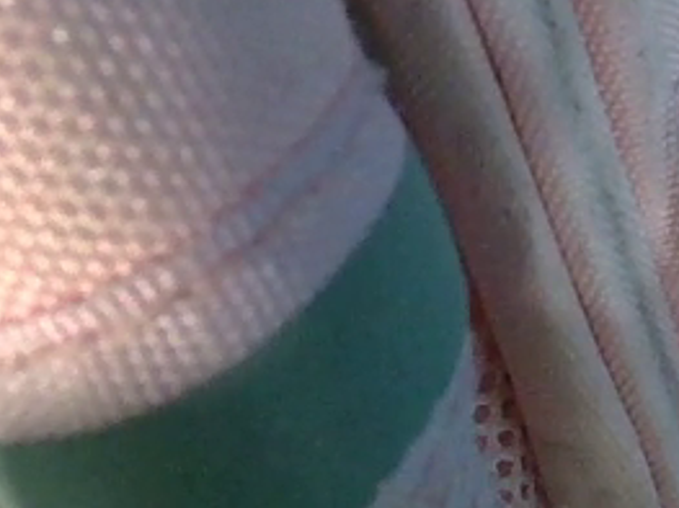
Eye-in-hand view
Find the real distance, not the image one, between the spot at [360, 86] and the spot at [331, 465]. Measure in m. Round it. Just about 0.02 m.
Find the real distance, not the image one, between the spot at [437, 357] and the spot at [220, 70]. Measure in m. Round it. Just about 0.02 m.
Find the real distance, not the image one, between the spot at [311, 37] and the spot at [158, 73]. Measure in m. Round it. Just about 0.01 m.
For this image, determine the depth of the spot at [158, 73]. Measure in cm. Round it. Depth: 5 cm.
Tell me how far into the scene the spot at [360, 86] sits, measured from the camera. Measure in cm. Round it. Roughly 6 cm.
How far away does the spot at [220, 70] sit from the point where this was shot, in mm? Looks like 53 mm.
